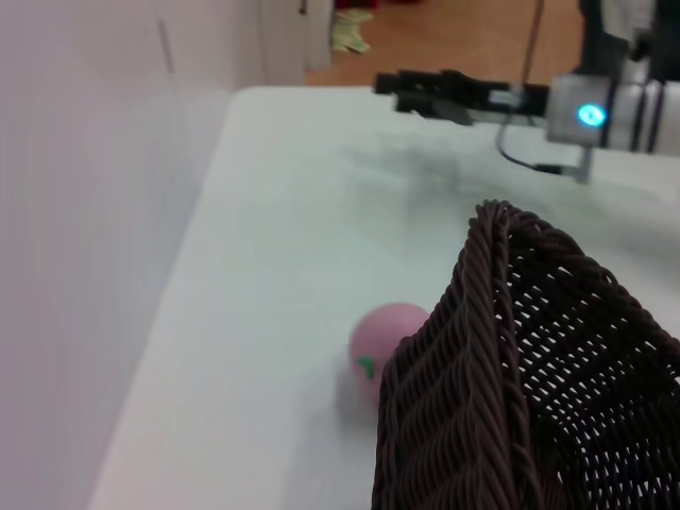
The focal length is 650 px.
Operator: What's the distance from my viewpoint to the point at (x=134, y=375)?
Robot: 462 millimeters
Operator: Using depth, how far is the point at (x=373, y=167) from the peach at (x=379, y=339)?
Robot: 290 millimeters
Operator: Does the point at (x=329, y=250) appear closer to the camera than the point at (x=148, y=438) in this picture? Reply YES or NO.
Robot: NO
Operator: The peach at (x=379, y=339): more than 900 millimeters from the lens or not? Reply YES or NO.
Robot: NO
Operator: dist the point at (x=51, y=32) to the point at (x=148, y=438)?
Robot: 251 millimeters
Operator: What distance separates the point at (x=546, y=191) from the camera?
Robot: 611 millimeters
Operator: Is the point at (x=373, y=167) in excess of 440 millimeters from the lens? Reply YES or NO.
Robot: YES
Operator: How far are the point at (x=191, y=384) and the point at (x=329, y=250) from each other?
Robot: 171 millimeters
